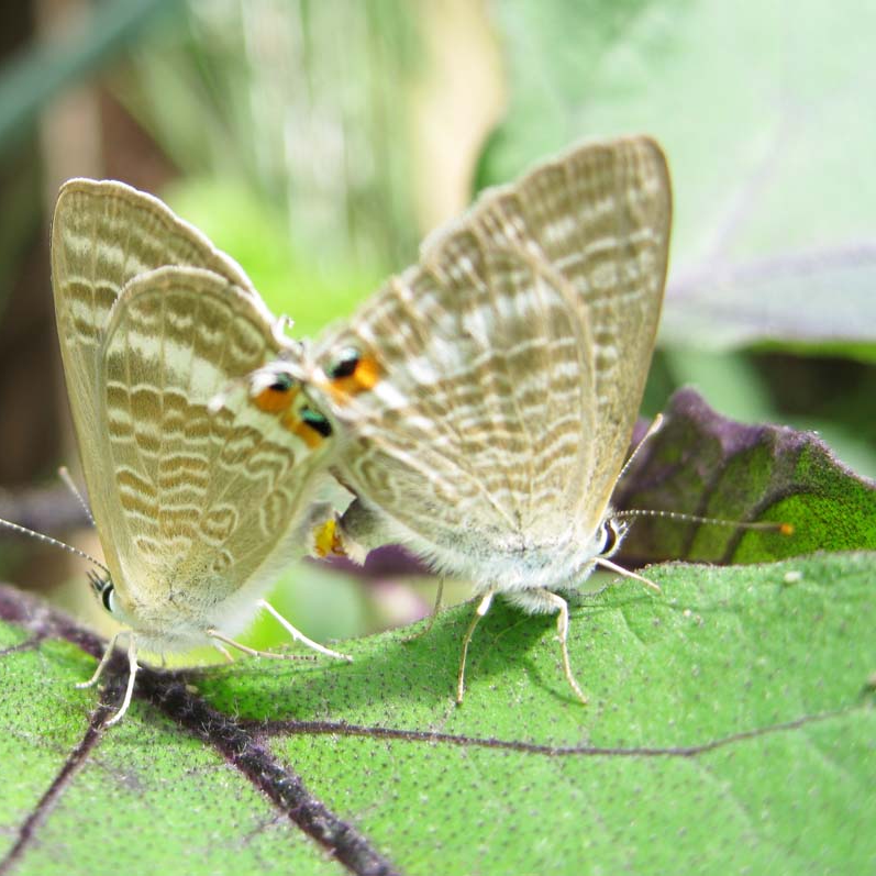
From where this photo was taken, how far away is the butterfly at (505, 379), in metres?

Approximately 0.059 metres.

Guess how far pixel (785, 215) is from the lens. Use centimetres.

Pixel (785, 215) sits about 7.7 centimetres away.

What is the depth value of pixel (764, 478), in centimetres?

Estimated at 5.6 centimetres.

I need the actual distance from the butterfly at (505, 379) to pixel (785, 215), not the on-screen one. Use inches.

My estimate is 0.9 inches.

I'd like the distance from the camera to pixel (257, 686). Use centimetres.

It's roughly 5.7 centimetres from the lens.

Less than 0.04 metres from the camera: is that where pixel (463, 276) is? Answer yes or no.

no

